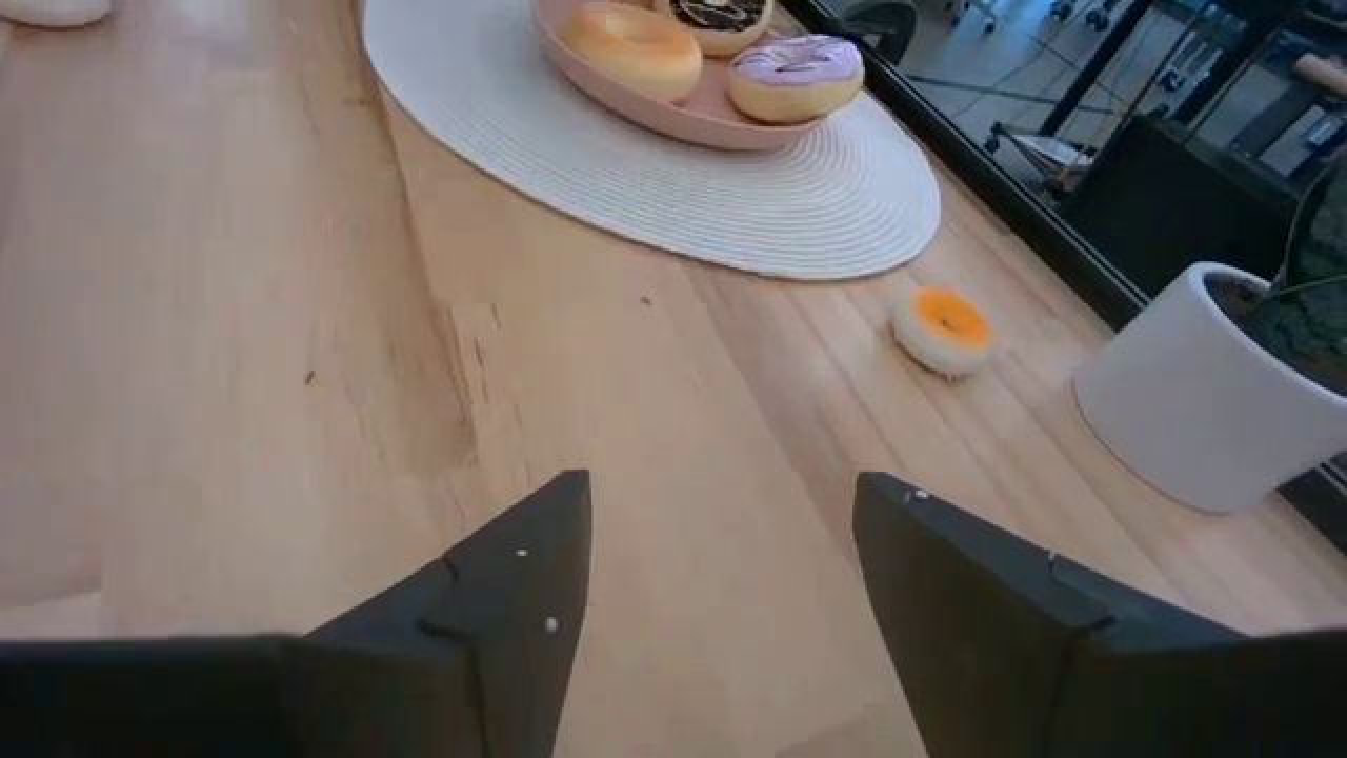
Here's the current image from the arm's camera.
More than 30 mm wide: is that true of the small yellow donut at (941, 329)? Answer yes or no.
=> yes
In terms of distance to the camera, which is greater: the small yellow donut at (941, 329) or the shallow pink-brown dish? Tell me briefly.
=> the shallow pink-brown dish
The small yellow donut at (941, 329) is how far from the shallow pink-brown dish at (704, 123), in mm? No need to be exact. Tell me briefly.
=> Best guess: 167 mm.
